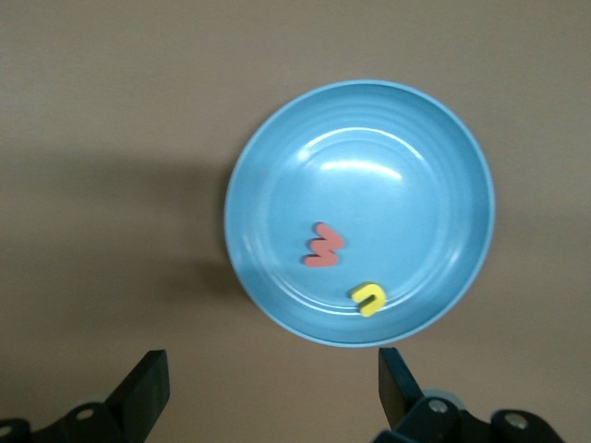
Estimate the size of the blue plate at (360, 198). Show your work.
Actual size ≈ 19.3 cm
Opposite edges: (225, 213), (493, 213)
Size in pixels = 493 − 225 = 268 px
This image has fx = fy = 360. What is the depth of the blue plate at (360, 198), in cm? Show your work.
Distance = focal length × actual size / size in pixels = 360 × 19.3 / 268 = 25.9 cm
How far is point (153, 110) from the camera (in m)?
0.257
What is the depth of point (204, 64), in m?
0.253
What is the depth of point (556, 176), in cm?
28.4
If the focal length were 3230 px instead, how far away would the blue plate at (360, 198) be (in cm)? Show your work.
Distance = focal length × actual size / size in pixels = 3230 × 19.3 / 268 = 232.6 cm
